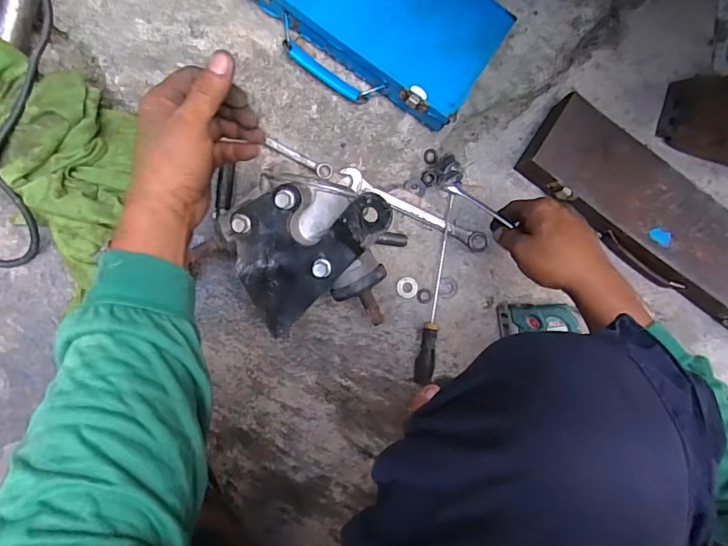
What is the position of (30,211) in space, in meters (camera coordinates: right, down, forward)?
(-0.360, -0.066, 0.522)

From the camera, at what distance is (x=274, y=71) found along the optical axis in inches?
22.95

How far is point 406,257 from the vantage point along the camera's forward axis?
0.616 m

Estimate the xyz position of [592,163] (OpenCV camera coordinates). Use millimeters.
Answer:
(282, -135, 593)

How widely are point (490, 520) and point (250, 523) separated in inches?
17.61

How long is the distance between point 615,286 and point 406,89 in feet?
0.991

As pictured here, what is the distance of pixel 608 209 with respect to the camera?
60.5 centimetres

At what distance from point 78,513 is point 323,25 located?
50.5 cm

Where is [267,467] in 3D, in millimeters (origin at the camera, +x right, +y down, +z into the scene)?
(-118, 237, 588)

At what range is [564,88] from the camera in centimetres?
66.4

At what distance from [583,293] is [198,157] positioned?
1.096ft

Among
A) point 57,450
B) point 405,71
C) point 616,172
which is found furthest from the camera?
point 616,172

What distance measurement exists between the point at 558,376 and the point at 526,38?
0.550m

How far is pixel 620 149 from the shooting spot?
1.992ft

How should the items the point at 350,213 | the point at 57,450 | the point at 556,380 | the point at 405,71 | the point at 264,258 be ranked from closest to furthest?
the point at 556,380, the point at 57,450, the point at 350,213, the point at 264,258, the point at 405,71

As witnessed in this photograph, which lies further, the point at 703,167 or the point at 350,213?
the point at 703,167

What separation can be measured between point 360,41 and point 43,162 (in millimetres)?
364

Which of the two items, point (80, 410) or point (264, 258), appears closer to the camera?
point (80, 410)

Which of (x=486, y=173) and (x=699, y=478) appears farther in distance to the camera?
(x=486, y=173)

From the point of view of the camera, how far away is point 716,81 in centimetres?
66.7

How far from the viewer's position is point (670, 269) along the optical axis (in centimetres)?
64.0

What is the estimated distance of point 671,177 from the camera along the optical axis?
2.056 feet

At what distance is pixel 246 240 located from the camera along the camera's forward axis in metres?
0.492
